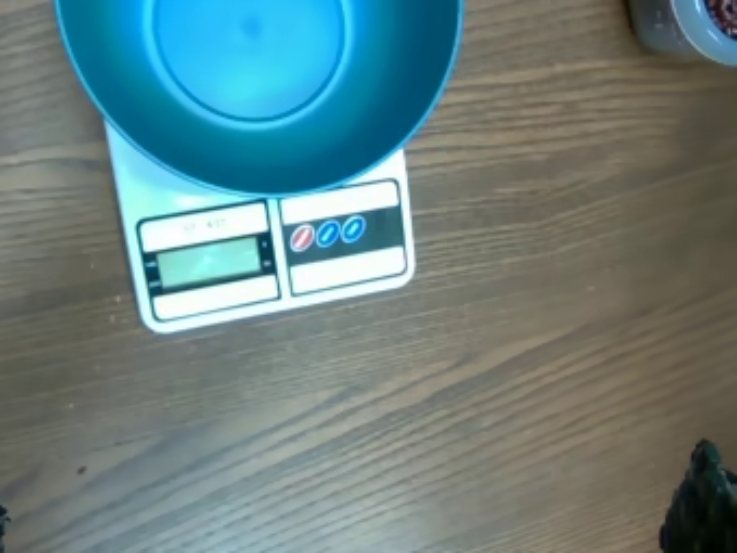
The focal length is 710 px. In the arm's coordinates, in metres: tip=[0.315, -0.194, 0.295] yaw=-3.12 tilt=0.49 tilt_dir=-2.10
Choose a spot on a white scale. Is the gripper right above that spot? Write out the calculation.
White scale: at (239, 256)
Where the gripper would land: (197, 286)
Gap right in the picture ≈ 0.021 m
Gap up in the picture ≈ 0.016 m
Picture right, in the arm's axes = (cos(yaw), sin(yaw)) = (cos(-3.12), sin(-3.12)) = (-1.000, -0.022)
Picture up, in the arm's axes = (-sin(yaw), cos(yaw)) = (0.022, -1.000)
Move = gap right · picture right + gap up · picture up = 0.021 · (-1.000, -0.022) + 0.016 · (0.022, -1.000) = (-0.021, -0.016) m
New position = tip + move = (0.315, -0.194) + (-0.021, -0.016) = (0.294, -0.210) m
Length of the move = √((-0.021)² + (-0.016)²) = 0.026 m
Lined up (within 0.02 m)? 0.026 ≥ 0.02, so no
